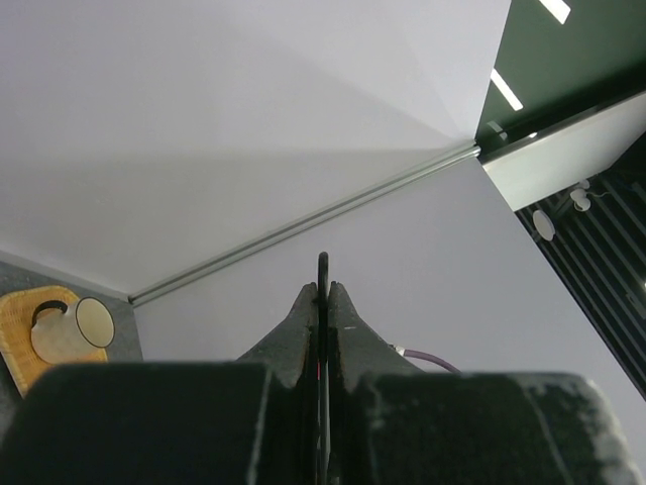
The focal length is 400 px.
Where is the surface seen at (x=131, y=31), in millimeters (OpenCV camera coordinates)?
(-225, -242, 447)

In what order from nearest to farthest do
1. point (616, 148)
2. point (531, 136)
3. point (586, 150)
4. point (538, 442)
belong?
point (538, 442)
point (531, 136)
point (586, 150)
point (616, 148)

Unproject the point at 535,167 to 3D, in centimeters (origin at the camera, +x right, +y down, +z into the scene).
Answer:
(91.0, -33.8, 172.9)

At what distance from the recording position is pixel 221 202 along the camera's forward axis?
0.802 metres

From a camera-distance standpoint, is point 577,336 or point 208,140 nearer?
point 208,140

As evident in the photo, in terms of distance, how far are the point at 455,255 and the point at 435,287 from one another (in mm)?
91

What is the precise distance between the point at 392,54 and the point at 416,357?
59.1 centimetres

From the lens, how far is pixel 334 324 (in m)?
0.103

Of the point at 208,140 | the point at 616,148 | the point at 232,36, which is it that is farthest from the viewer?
the point at 616,148

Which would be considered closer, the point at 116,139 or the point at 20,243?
the point at 116,139

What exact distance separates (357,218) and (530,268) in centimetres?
40.9

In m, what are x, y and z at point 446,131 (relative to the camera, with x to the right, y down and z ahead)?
(0.268, -0.255, 0.898)

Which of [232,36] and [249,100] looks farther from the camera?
[249,100]

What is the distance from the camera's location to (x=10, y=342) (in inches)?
22.34

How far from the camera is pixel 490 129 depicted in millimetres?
1619

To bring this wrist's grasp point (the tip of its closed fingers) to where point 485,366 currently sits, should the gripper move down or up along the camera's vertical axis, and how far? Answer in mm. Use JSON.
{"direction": "down", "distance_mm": 237}

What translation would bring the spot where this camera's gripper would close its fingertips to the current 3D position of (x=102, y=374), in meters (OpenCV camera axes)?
(-0.018, -0.007, -0.115)

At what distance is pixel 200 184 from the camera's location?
72.5cm

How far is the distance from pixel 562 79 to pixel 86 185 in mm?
1727

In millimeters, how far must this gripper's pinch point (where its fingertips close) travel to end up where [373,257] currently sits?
801

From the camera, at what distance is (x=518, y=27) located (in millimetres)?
1323

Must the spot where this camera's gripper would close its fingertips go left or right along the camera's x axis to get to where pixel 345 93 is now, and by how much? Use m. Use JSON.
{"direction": "right", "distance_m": 0.030}

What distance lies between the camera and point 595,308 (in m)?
2.579

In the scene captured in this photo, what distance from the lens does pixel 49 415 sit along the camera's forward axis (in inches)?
1.24

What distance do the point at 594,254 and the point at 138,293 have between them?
266.9 centimetres

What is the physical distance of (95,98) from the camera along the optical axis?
0.498m

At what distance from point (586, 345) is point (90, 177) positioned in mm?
974
